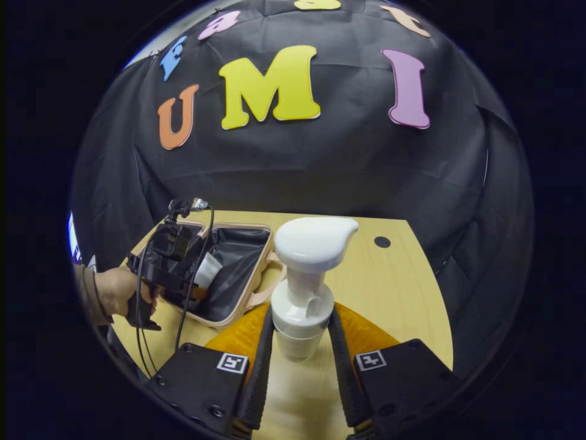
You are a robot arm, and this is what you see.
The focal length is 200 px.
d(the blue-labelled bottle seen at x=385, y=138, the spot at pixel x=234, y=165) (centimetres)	not in the image
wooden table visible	yes
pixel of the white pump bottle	x=303, y=275
